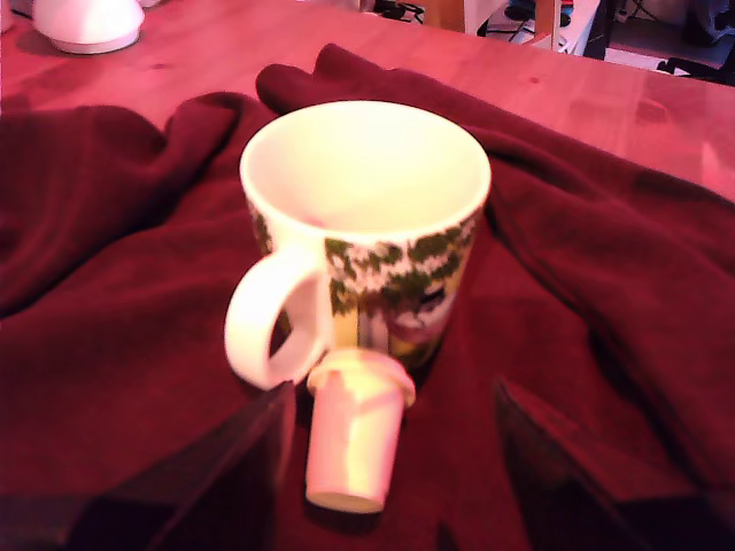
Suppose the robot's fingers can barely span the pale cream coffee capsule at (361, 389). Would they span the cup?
no
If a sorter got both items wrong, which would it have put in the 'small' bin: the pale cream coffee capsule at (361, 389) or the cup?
the cup
